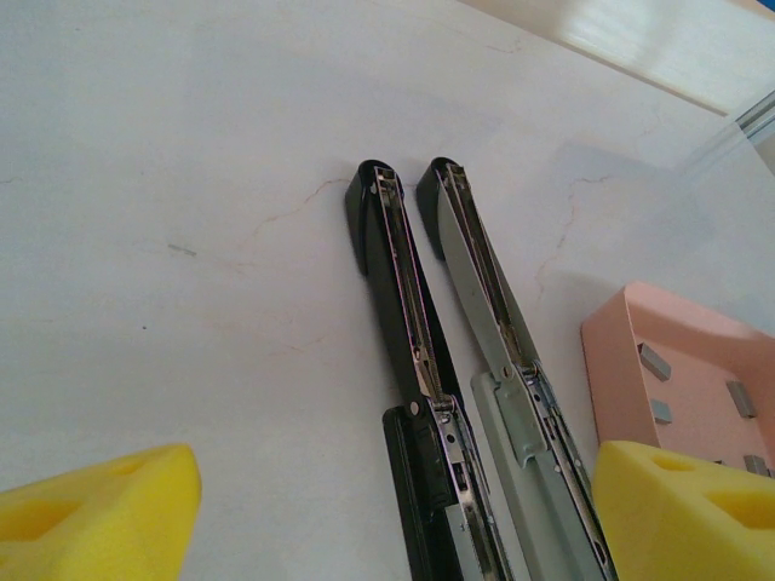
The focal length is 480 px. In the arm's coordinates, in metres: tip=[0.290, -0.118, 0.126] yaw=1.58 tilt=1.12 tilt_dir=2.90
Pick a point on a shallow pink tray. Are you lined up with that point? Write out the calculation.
Shallow pink tray: pixel (711, 350)
Spot straight below the gripper: (259, 538)
Error right in the picture ≈ 0.307 m
Error up in the picture ≈ 0.138 m
Picture right, in the arm's axes = (cos(yaw), sin(yaw)) = (cos(1.58), sin(1.58)) = (-0.009, 1.000)
Picture up, in the arm's axes = (-sin(yaw), cos(yaw)) = (-1.000, -0.009)
Move = error right × picture right + error up × picture up = 0.307 × (-0.009, 1.000) + 0.138 × (-1.000, -0.009) = (-0.141, 0.306) m
Target = tip + move = (0.290, -0.118) + (-0.141, 0.306) = (0.149, 0.188) m
Distance to move = √((-0.141)² + 0.306²) = 0.337 m
Lined up (within 0.02 m)? 0.337 ≥ 0.02, so no
